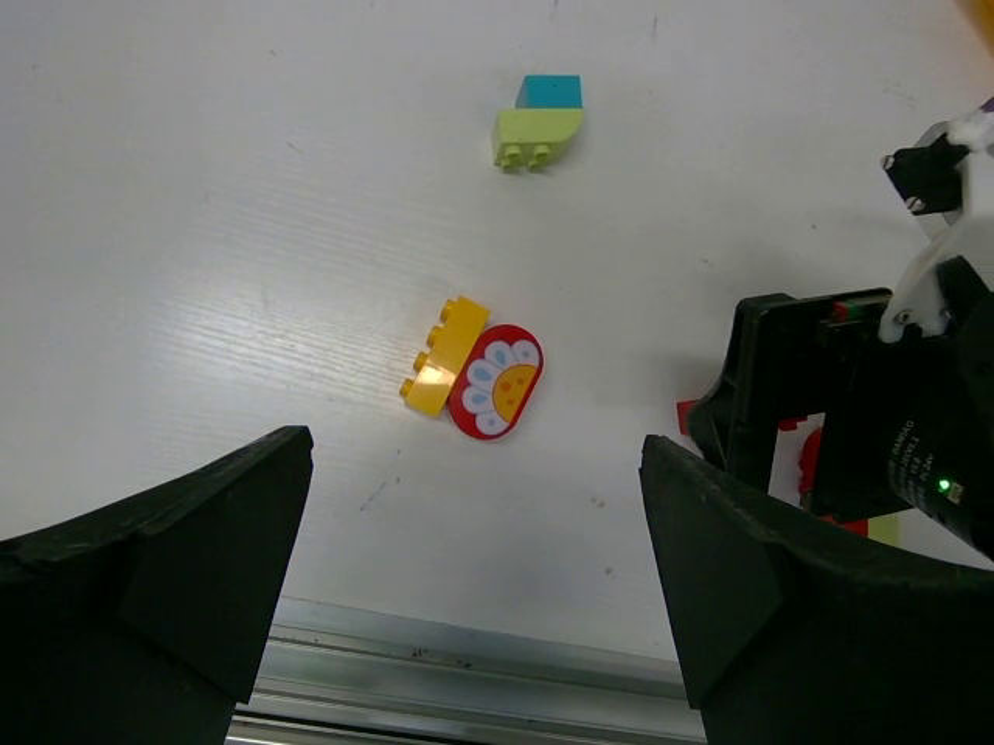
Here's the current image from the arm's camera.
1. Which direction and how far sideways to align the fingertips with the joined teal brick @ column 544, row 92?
right: 0.030 meters
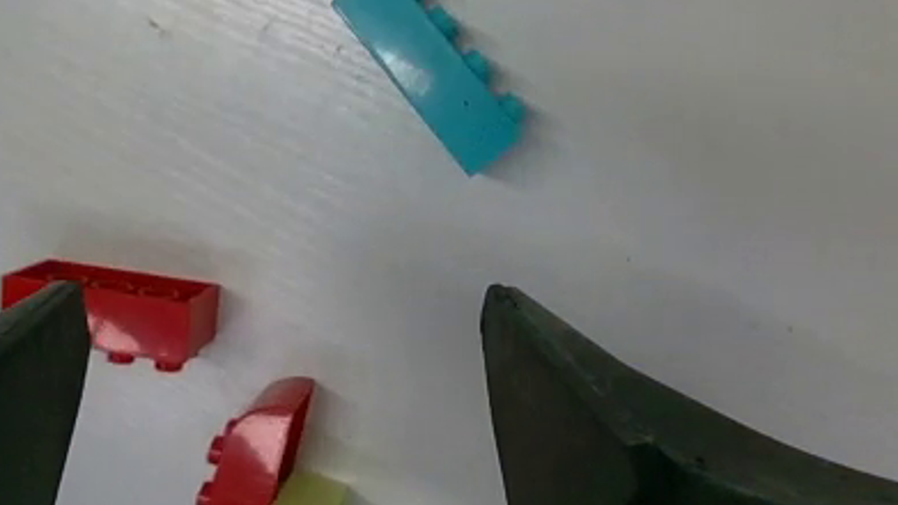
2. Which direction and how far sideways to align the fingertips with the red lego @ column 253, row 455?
left: 0.013 meters
